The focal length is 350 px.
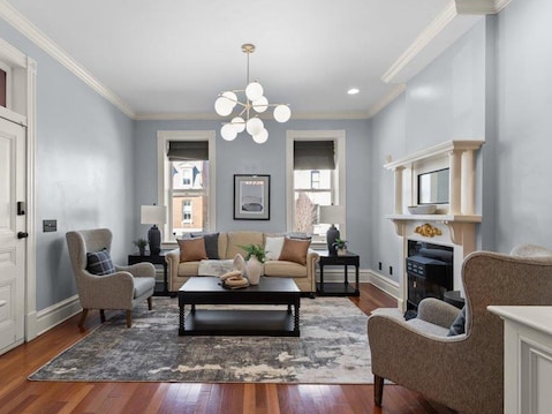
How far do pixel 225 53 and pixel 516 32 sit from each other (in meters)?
2.45

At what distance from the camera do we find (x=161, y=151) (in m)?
5.81

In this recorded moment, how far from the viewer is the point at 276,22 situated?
3.05m

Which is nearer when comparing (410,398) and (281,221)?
(410,398)

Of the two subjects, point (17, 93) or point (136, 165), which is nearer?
point (17, 93)

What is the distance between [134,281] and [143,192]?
102 inches

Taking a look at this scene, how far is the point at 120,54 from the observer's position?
3579mm

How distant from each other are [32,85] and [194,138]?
9.51 feet

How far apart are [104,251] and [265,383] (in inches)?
94.9

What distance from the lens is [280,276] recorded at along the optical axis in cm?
481

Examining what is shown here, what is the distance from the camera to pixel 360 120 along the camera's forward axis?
234 inches

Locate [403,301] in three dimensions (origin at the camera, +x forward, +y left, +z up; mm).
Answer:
(4158, -1450, -1086)

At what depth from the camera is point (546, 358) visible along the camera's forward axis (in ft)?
3.40

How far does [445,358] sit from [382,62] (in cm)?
322

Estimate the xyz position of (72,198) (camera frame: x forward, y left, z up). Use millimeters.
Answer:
(3758, 2263, 89)

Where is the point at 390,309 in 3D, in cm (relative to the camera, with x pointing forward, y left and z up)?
(432, -135, -123)

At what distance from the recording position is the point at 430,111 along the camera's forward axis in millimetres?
3791

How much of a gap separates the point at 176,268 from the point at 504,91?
404 cm

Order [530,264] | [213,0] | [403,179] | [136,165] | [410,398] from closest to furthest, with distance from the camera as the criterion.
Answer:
1. [530,264]
2. [410,398]
3. [213,0]
4. [403,179]
5. [136,165]

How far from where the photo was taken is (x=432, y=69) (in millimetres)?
3746

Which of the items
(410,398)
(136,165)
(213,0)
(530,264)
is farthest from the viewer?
(136,165)

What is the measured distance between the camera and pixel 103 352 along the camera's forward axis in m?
2.81

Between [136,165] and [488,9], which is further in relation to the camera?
[136,165]
